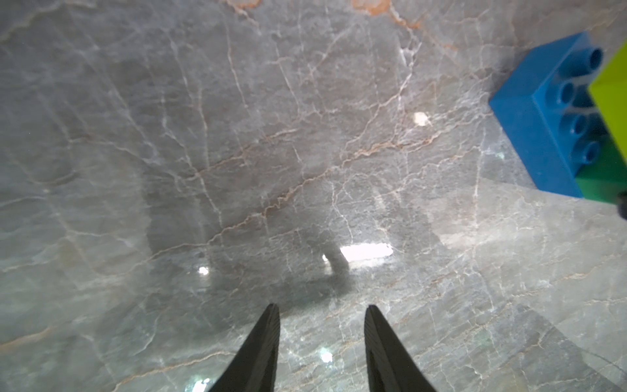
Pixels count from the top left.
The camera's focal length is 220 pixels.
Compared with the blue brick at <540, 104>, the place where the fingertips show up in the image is lower.
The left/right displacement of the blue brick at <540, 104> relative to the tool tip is 9 cm right.
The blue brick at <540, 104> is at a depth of 9 cm.
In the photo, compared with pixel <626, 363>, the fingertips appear higher.
